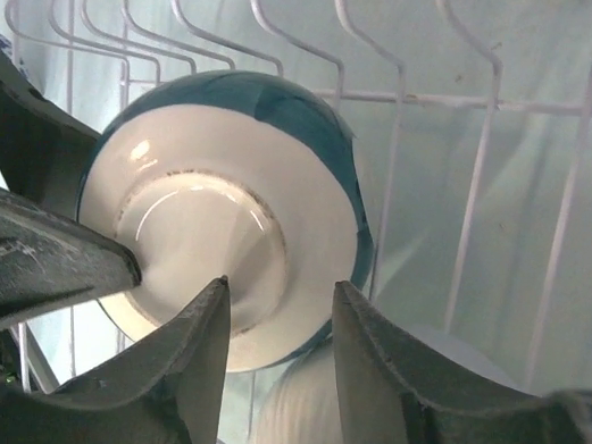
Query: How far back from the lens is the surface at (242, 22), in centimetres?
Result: 25.9cm
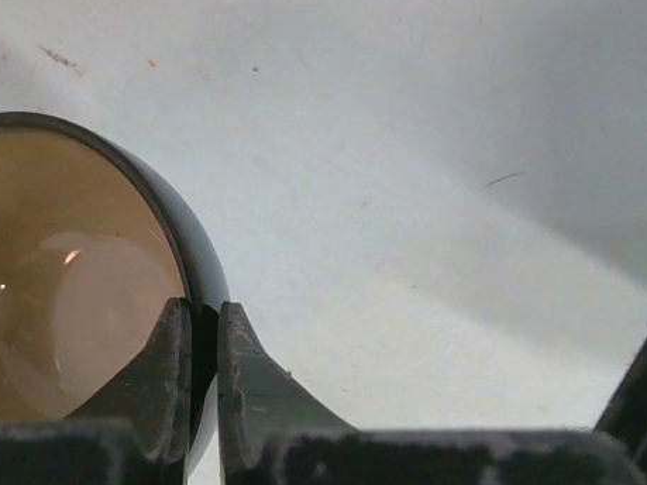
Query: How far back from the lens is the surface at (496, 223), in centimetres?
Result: 25.7cm
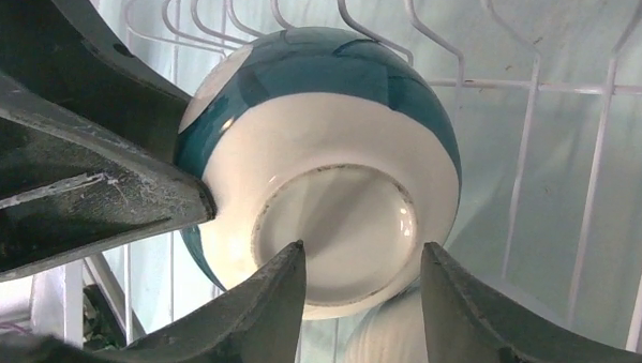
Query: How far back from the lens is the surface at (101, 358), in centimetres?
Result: 4.2cm
